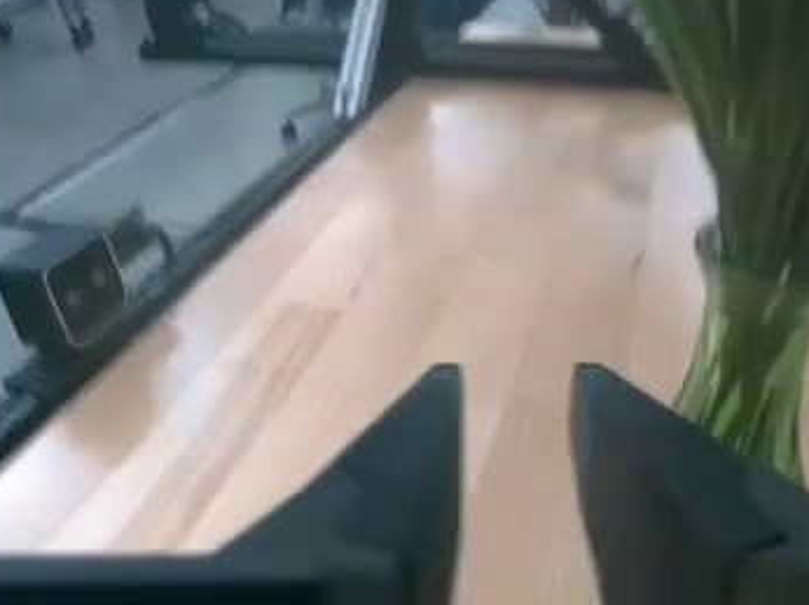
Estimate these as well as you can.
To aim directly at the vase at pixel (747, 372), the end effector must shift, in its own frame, down.
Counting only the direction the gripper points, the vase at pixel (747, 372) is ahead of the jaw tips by 7 cm.
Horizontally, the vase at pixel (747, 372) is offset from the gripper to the right.
